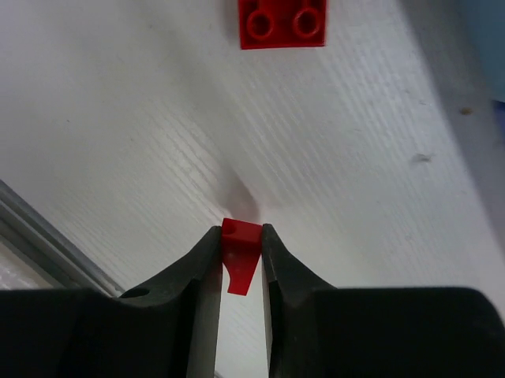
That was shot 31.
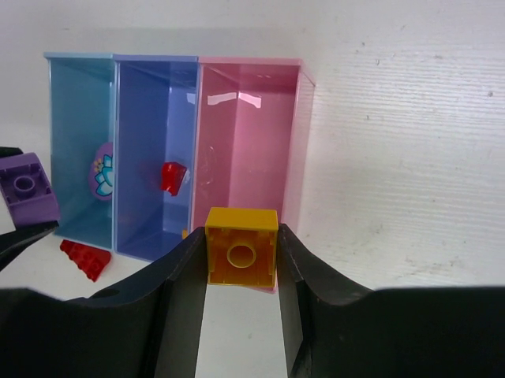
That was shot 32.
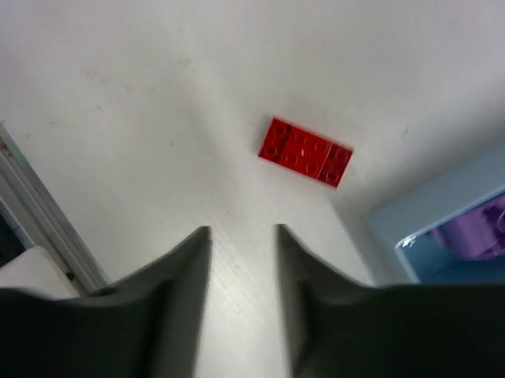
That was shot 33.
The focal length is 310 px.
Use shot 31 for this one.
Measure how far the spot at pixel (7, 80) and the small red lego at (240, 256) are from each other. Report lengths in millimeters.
Approx. 132mm
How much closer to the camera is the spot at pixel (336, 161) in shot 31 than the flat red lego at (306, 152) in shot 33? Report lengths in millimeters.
76mm
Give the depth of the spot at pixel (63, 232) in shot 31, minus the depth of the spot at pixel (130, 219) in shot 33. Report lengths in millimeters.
-88mm
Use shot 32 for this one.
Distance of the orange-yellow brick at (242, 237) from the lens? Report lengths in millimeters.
Approx. 140mm
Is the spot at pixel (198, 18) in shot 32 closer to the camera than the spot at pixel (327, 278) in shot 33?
No
